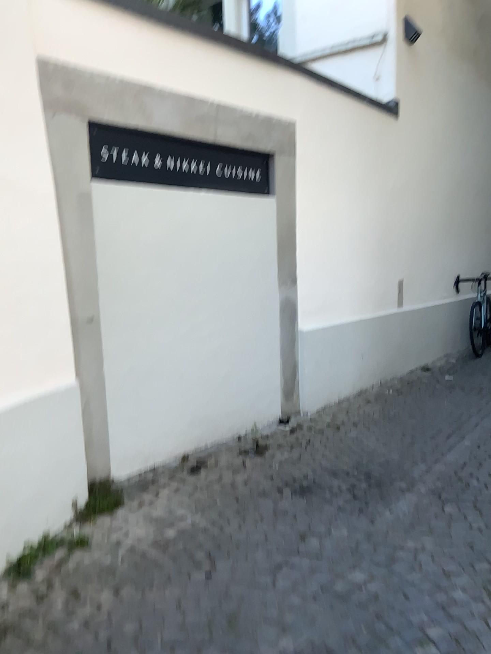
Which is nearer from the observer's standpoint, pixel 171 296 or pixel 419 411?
pixel 171 296

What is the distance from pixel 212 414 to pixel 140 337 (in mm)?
774

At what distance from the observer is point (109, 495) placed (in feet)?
8.71

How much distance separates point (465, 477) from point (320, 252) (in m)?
1.98

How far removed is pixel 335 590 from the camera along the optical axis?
1962mm

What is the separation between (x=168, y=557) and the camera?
7.13ft

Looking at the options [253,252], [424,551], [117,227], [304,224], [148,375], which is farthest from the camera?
[304,224]

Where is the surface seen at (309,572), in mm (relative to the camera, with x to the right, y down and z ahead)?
(247, 960, 2076)

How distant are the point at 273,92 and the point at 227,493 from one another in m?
2.63

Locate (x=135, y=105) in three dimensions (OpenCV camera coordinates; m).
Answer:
(-0.58, -1.14, 2.89)

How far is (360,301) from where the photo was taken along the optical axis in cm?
481

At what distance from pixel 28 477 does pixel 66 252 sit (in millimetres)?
1016

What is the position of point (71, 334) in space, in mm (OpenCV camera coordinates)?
(-820, 71, 2590)

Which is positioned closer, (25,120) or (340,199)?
(25,120)

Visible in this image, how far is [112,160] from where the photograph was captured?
282 centimetres

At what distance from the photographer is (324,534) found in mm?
2357

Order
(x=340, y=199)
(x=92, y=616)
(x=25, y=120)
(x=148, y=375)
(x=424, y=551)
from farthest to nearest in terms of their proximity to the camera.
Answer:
1. (x=340, y=199)
2. (x=148, y=375)
3. (x=25, y=120)
4. (x=424, y=551)
5. (x=92, y=616)

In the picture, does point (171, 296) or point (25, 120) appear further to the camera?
point (171, 296)

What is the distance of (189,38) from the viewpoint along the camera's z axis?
10.3 feet

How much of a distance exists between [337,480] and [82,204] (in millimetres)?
1939

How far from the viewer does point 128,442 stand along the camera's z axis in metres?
2.99

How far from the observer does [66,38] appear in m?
2.56

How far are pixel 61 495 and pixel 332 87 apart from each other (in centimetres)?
355
